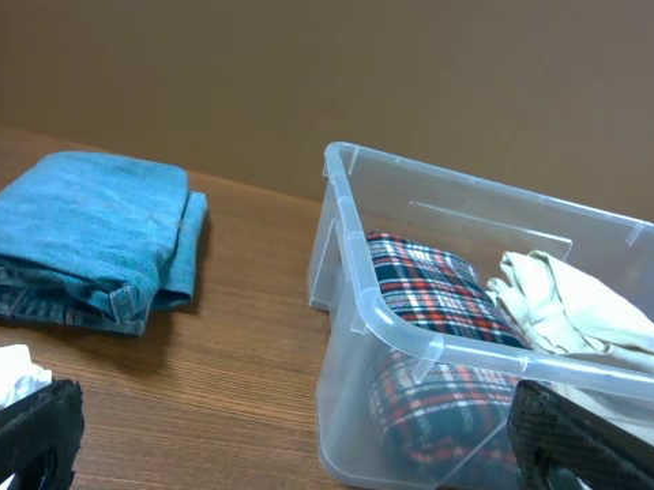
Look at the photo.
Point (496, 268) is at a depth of 497 mm.
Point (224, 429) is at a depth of 280 mm.
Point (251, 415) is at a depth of 296 mm.
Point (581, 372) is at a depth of 210 mm.
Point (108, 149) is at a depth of 584 mm.
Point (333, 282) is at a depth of 402 mm.
